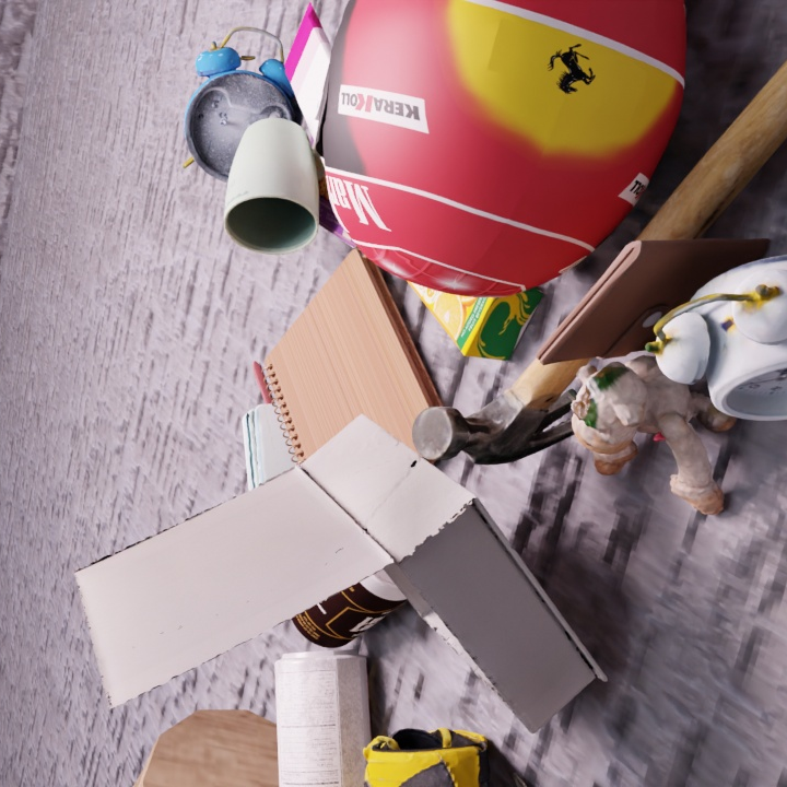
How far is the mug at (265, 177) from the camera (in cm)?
92.1
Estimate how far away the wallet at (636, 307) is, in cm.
53.0
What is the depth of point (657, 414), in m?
0.509
